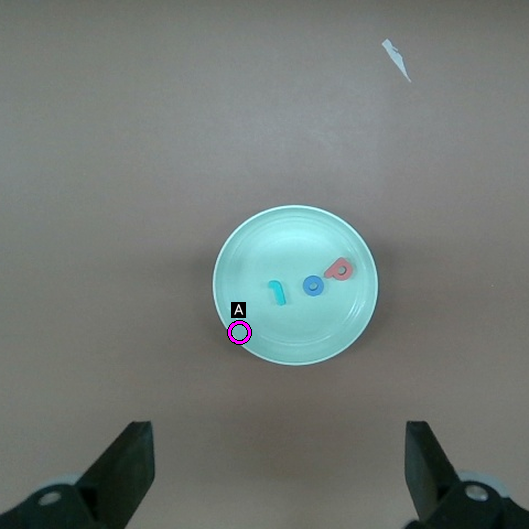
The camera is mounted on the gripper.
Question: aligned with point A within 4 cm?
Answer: no

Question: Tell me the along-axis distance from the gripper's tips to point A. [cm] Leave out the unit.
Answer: 36.1

